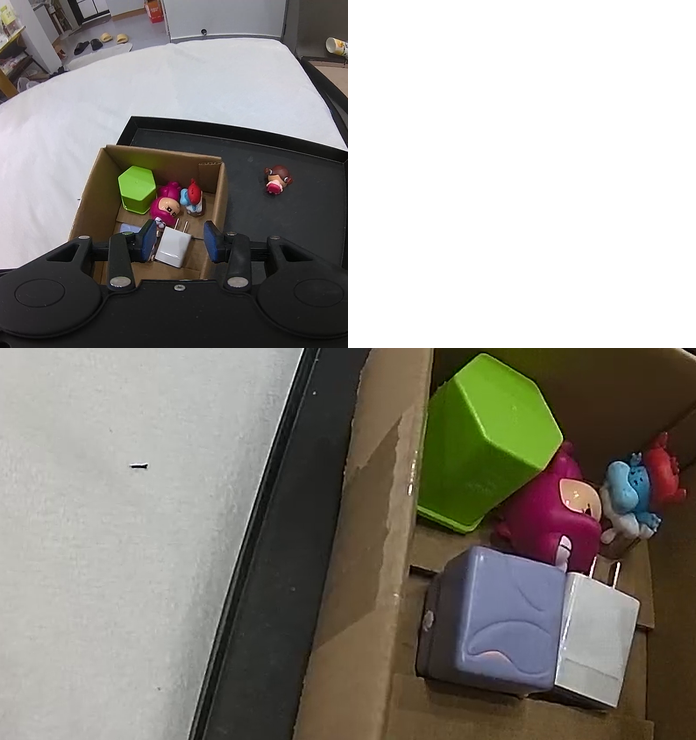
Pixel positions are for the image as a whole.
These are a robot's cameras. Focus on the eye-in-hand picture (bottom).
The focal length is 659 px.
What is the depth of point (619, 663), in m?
0.242
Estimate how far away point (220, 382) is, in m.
0.273
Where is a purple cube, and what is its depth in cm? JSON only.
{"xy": [491, 625], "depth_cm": 21.0}
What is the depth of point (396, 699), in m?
0.231
